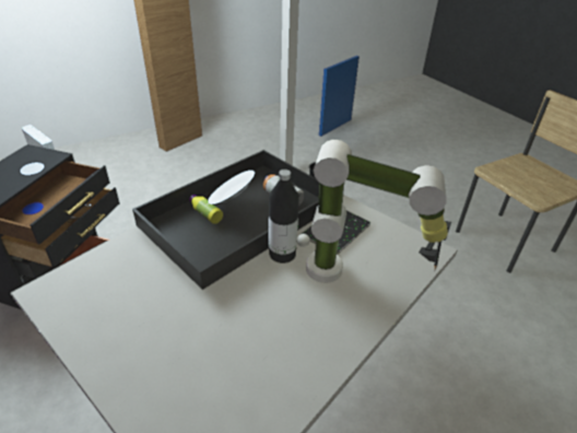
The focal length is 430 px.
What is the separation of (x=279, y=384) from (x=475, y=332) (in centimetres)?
144.9

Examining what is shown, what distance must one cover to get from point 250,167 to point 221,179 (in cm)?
15.2

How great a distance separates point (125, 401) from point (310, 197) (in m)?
0.936

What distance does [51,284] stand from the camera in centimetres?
125.2

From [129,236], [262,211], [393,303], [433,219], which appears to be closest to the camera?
[433,219]

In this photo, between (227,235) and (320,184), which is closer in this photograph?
(320,184)

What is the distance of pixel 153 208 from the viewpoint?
1484mm

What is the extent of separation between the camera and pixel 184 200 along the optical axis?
157.1cm

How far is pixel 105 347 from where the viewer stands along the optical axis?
1096mm

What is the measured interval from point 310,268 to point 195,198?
52.0cm

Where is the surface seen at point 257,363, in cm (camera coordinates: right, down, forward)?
(-7.8, 36.6, 107.7)

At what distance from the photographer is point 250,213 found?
5.056ft

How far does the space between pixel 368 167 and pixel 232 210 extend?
0.647 meters

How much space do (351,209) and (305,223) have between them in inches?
7.90

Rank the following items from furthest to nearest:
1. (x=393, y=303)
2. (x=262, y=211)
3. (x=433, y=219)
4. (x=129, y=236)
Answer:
1. (x=262, y=211)
2. (x=129, y=236)
3. (x=393, y=303)
4. (x=433, y=219)

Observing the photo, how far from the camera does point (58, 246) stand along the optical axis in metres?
1.841

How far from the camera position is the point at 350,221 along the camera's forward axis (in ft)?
4.951

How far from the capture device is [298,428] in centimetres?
95.9

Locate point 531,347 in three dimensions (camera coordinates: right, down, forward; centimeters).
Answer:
(114.0, 61.1, 208.5)

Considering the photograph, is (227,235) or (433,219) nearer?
(433,219)

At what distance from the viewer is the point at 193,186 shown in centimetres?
157.2

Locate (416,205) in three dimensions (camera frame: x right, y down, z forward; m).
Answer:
(0.311, -0.028, 1.051)

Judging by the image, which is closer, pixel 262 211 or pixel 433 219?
pixel 433 219
